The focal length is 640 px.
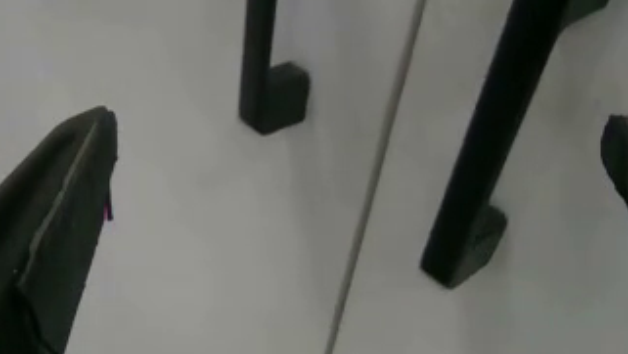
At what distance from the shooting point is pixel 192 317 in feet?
1.19

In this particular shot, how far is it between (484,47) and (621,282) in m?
0.07

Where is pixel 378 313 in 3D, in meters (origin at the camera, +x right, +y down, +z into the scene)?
(0.024, 0.051, 0.241)

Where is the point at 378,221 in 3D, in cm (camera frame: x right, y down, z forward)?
(2.2, 1.5, 22.2)

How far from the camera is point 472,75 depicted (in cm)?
17.2

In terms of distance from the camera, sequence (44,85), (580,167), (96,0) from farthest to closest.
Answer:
(44,85) → (96,0) → (580,167)

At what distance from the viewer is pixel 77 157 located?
107 millimetres

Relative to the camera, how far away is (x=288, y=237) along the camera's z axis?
0.26 meters

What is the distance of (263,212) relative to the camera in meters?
0.27

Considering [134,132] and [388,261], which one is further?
[134,132]

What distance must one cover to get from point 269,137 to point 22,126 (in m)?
0.28

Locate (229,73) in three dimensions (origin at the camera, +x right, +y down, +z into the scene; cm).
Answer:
(-3.2, -4.0, 24.5)

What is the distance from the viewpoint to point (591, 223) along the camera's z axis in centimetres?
16.3

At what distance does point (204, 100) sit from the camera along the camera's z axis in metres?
0.27

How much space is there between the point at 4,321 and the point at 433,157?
0.14m

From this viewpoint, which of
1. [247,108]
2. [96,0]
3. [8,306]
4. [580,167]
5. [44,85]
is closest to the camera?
[8,306]

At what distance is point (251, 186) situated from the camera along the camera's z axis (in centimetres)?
26.6

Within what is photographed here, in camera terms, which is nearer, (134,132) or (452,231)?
(452,231)

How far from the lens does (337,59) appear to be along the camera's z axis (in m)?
0.20

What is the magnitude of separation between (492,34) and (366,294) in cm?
11.5

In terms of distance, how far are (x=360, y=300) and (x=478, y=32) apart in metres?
0.12

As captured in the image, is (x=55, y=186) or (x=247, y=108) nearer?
(x=55, y=186)

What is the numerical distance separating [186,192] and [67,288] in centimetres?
21.0
